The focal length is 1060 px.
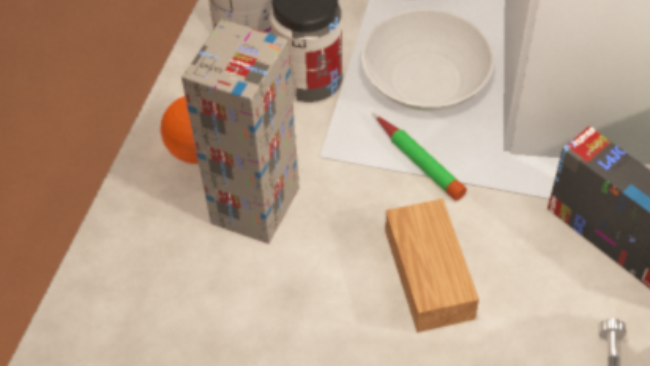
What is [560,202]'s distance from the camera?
0.980m

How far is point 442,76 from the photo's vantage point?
110.4 cm

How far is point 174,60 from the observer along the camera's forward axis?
3.720 ft

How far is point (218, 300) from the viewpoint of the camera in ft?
3.147

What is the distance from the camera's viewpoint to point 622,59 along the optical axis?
3.021 feet

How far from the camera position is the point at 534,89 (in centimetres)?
96.5

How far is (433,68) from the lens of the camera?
1111 mm

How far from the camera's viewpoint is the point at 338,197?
1023mm

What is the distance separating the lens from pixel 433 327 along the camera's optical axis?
0.932 metres

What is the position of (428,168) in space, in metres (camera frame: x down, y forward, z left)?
(-0.015, 1.020, -0.100)
